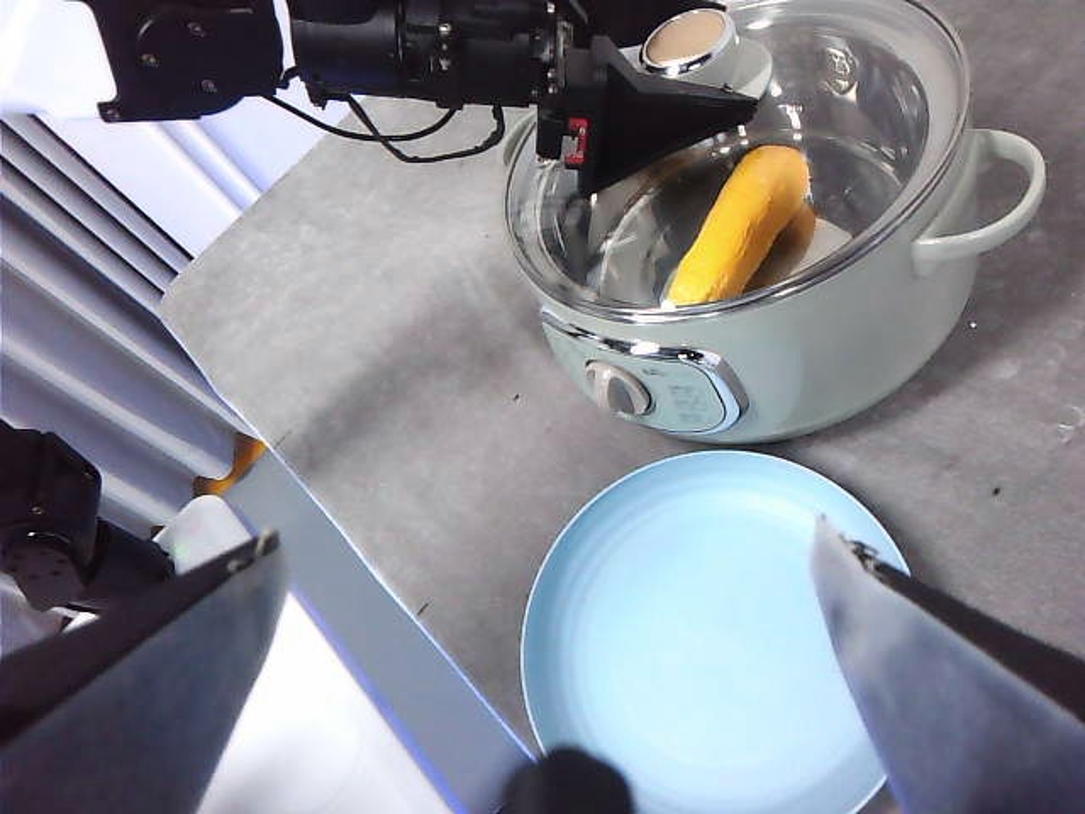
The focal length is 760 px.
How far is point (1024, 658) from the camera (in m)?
0.09
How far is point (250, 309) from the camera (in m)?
0.74
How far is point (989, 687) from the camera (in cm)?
8.9
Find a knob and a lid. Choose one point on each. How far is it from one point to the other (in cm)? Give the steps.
Knob: pixel (616, 389), depth: about 39.8 cm
Lid: pixel (868, 85), depth: about 41.8 cm
Offset across the image: about 21.6 cm
Depth offset = 41.8 - 39.8 = 2.0 cm
Total distance = sqrt(offset across the image^2 + depth offset^2) = sqrt(21.6^2 + 2.0^2) = 21.7 cm
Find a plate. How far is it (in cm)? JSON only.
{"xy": [675, 652], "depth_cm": 39.8}
